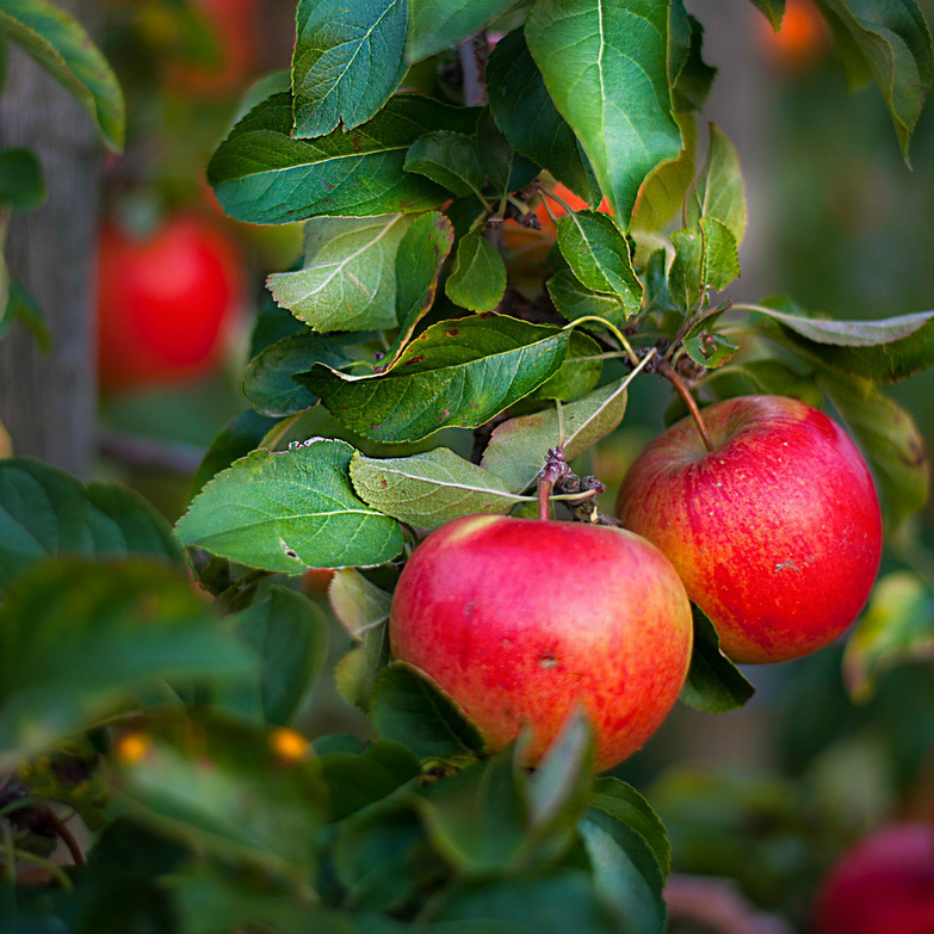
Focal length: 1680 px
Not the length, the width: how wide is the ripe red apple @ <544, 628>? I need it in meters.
About 0.069 m.
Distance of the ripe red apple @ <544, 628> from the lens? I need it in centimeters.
Estimated at 38.2 cm.
